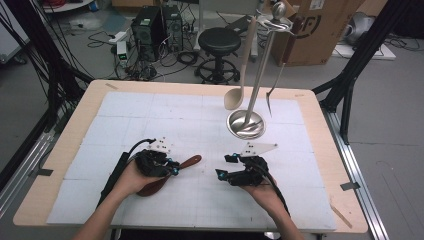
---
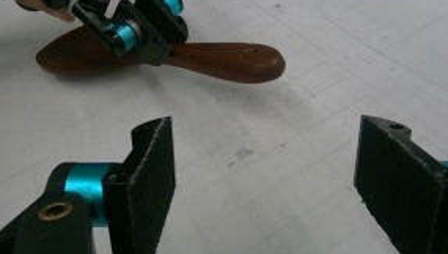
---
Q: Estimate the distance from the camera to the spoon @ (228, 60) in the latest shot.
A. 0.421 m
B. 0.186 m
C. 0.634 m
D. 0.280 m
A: B
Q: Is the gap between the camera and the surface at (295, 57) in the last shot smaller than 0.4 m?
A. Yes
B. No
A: A
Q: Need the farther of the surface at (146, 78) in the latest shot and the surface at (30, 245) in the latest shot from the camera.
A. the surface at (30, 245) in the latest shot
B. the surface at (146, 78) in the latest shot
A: B
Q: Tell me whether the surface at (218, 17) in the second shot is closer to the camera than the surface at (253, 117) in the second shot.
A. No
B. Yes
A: A
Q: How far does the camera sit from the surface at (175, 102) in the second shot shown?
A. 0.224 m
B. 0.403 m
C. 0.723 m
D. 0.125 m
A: A
